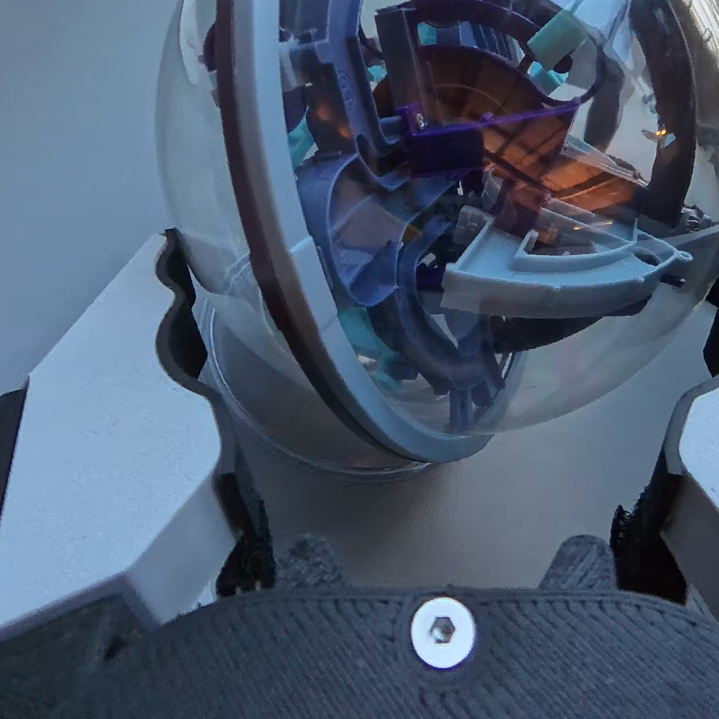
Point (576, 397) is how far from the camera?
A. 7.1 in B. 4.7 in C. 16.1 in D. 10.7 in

B.

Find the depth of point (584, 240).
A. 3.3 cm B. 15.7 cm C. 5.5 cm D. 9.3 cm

D.

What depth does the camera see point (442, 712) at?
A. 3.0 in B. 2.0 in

B.

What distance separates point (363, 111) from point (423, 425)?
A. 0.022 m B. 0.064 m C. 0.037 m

B.

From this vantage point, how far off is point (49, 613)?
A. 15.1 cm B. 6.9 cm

B.

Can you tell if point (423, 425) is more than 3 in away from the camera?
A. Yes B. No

A.

